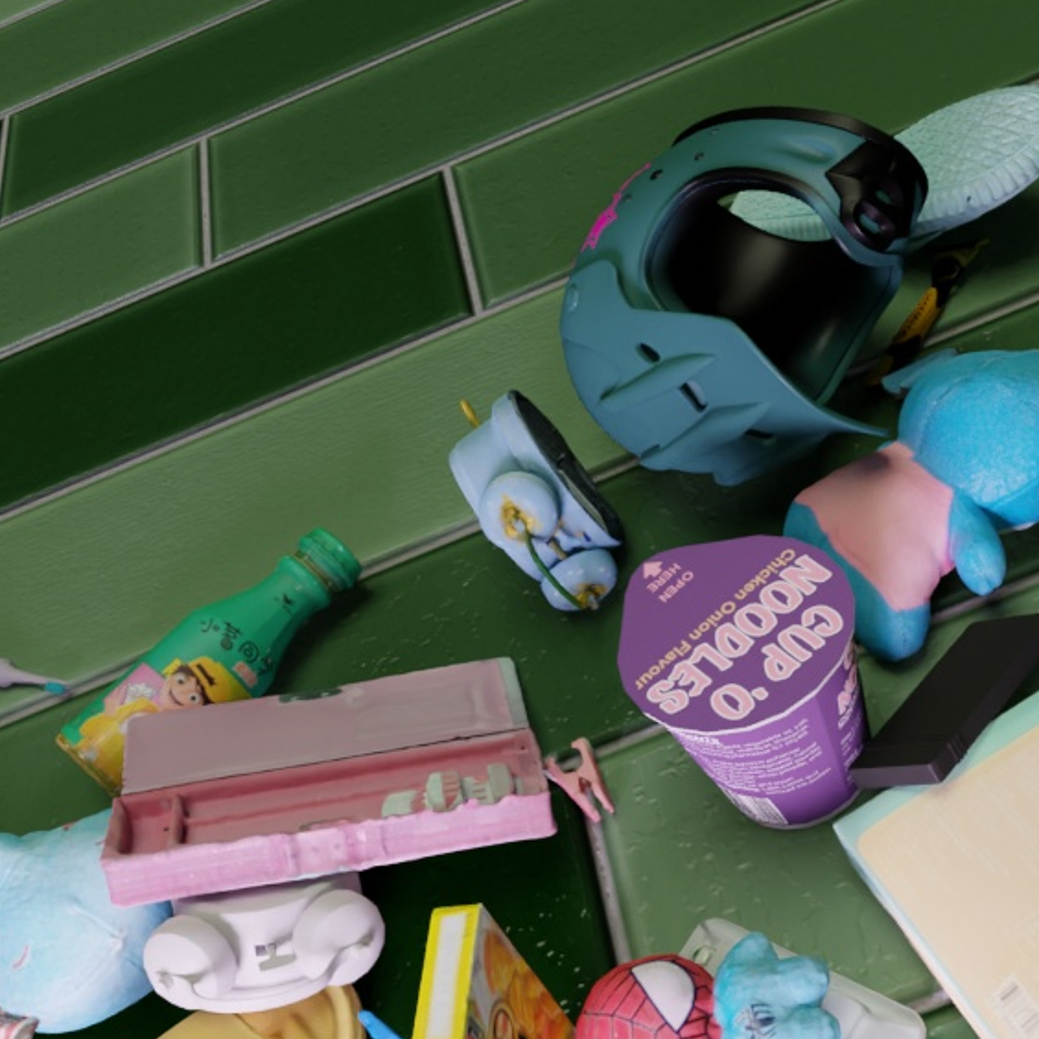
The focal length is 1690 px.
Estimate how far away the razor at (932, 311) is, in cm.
110.2
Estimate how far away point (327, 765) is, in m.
0.922
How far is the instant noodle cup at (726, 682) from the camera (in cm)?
87.8
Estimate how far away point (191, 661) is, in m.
1.034
